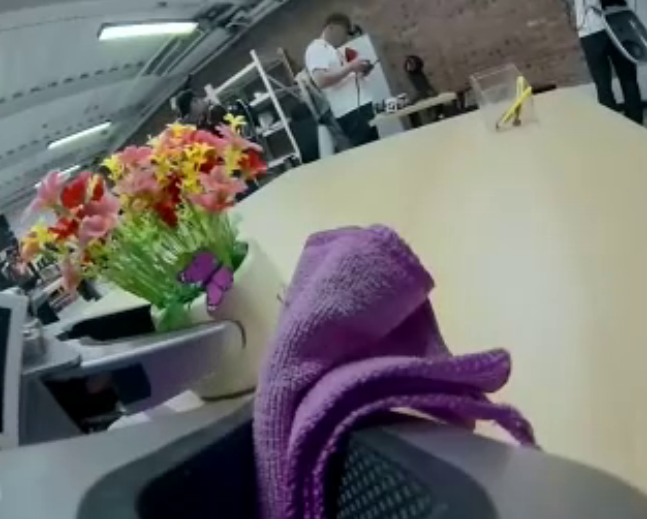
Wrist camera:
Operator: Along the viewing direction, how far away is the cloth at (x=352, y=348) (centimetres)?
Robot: 8.8 centimetres.
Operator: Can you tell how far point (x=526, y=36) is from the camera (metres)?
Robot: 2.548 metres.
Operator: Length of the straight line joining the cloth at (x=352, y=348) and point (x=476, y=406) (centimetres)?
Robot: 4.5 centimetres.
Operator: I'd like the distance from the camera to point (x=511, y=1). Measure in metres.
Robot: 2.409 metres.
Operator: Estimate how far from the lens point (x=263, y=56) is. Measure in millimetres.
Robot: 3983 millimetres.
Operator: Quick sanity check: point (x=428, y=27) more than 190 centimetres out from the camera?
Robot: Yep.
